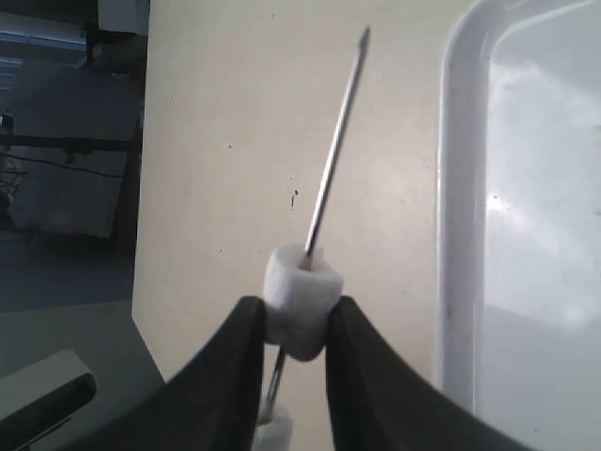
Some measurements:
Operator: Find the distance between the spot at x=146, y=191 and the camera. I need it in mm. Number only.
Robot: 805
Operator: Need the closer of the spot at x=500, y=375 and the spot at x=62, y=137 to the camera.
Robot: spot at x=500, y=375
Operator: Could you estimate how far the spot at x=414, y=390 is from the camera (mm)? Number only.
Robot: 76
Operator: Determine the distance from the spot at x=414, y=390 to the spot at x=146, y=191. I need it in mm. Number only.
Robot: 783
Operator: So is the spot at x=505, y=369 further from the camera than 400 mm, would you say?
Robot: no
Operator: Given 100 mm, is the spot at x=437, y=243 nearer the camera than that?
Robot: no
